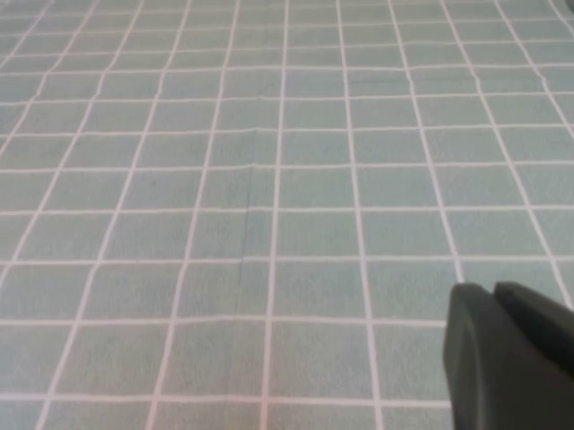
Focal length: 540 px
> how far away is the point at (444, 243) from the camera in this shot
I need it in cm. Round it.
31 cm
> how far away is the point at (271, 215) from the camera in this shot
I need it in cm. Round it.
33 cm
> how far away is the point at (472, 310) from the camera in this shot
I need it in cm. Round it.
10 cm
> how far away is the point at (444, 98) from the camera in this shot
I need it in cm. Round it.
41 cm
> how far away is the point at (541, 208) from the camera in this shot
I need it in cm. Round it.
33 cm
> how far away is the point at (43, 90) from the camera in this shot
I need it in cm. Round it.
45 cm
